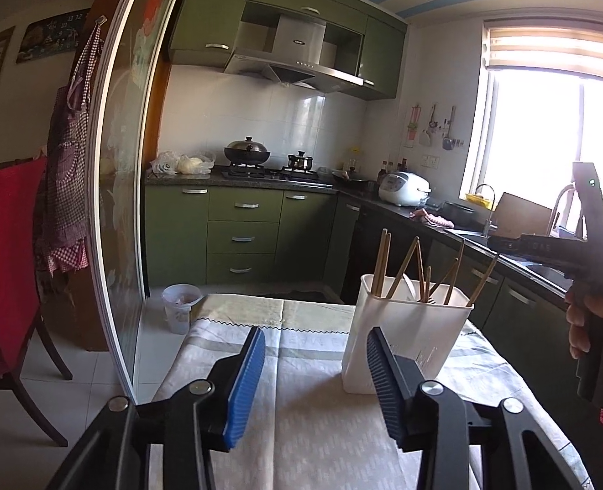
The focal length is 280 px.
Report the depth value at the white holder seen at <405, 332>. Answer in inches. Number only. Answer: 11.7
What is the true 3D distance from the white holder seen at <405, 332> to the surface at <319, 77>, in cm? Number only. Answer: 193.7
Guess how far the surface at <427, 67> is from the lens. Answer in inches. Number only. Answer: 67.3
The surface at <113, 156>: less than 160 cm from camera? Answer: yes
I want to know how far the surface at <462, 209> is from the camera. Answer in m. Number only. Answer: 1.426
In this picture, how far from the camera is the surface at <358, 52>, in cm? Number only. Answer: 174.4
